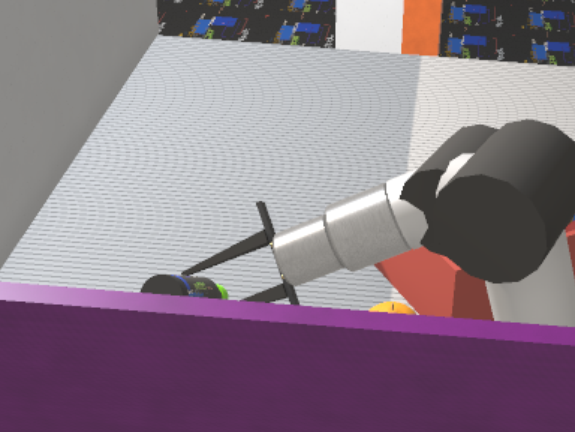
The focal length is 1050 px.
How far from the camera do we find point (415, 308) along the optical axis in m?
1.386

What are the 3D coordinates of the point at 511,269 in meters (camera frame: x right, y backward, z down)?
(0.174, -0.800, 0.041)

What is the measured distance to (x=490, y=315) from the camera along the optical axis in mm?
1329

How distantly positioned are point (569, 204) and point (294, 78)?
1.218 m

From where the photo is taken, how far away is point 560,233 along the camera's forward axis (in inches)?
32.04

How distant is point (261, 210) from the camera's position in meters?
1.082

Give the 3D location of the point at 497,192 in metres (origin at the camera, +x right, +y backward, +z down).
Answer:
(0.157, -0.773, -0.017)

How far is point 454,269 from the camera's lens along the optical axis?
1261 millimetres

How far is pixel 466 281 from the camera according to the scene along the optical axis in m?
1.276

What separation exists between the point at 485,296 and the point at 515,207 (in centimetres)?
55.2

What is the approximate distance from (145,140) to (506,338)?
3.841 ft

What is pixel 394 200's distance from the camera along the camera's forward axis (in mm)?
1011

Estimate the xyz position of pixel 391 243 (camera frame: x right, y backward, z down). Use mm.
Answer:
(102, -1020, 27)

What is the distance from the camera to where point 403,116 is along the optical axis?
185.4cm

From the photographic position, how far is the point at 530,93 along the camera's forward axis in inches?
75.98
